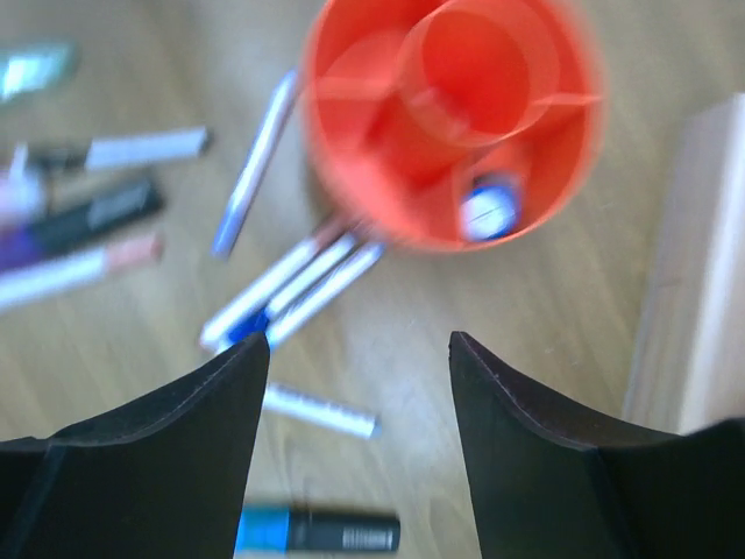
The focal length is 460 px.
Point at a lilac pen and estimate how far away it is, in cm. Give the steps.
Pixel: (254, 163)
Edge pixels: (219, 255), (295, 69)
Size in the image = sqrt((295 - 219)^2 + (255 - 69)^2) = 201 px
Physical size ≈ 12.9 cm
Distance from the camera = focal length * physical size / size in the image = 460 * 12.9 / 201 = 29.5 cm
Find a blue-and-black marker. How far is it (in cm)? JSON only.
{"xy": [327, 532], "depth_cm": 28.4}
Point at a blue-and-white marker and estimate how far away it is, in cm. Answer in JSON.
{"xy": [489, 212], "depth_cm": 23.5}
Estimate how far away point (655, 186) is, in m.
0.34
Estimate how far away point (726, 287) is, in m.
0.29
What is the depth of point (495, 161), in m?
0.27
